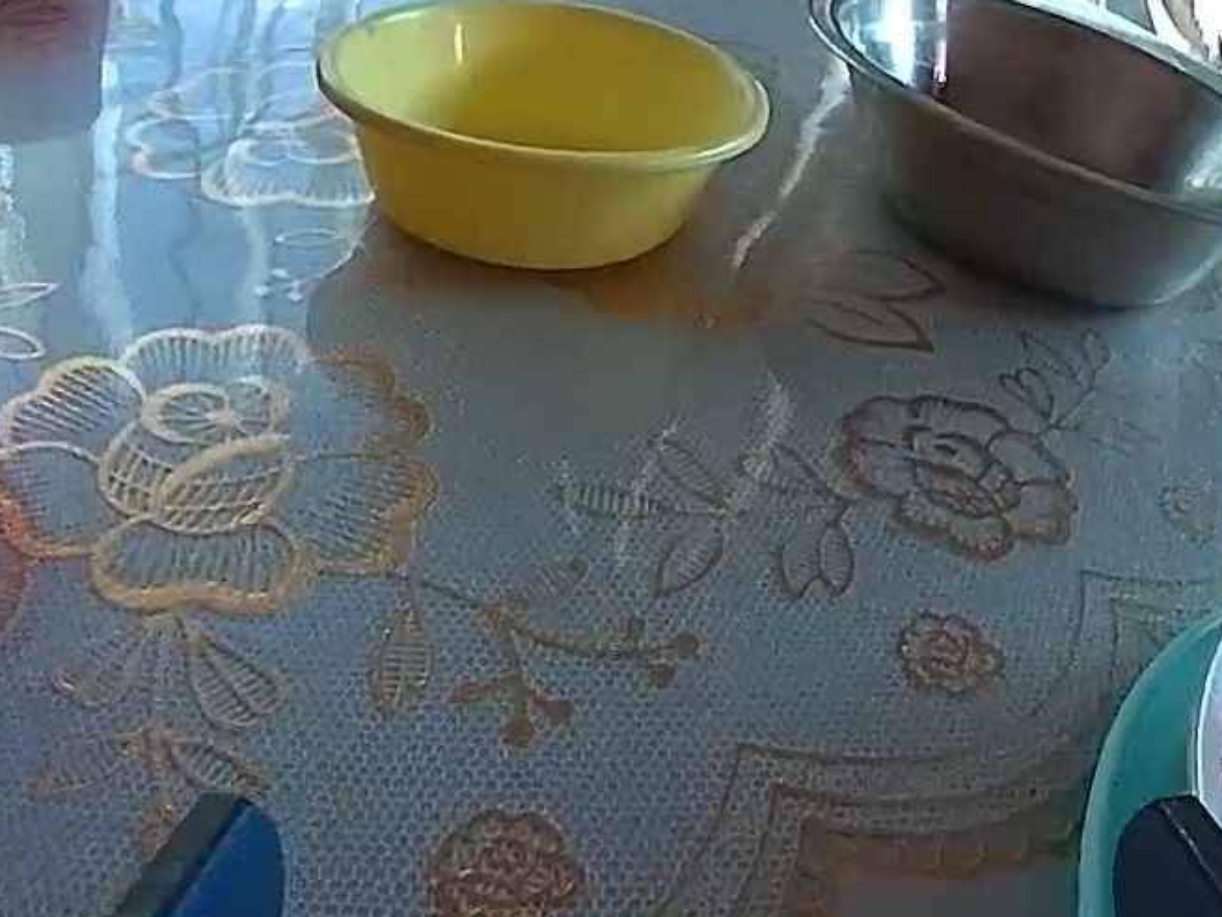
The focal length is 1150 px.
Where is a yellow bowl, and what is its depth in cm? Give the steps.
Location: (475, 176)
Endpoints: (347, 115), (737, 154)
Size in pixels = √((737 − 347)² + (154 − 115)²) = 392 px
True size ≈ 9.2 cm
Depth = focal length × true size ÷ size in pixels = 1150 × 9.2 ÷ 392 = 27.0 cm
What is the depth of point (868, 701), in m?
0.199
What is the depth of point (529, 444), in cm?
23.2
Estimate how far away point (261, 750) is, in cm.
16.5
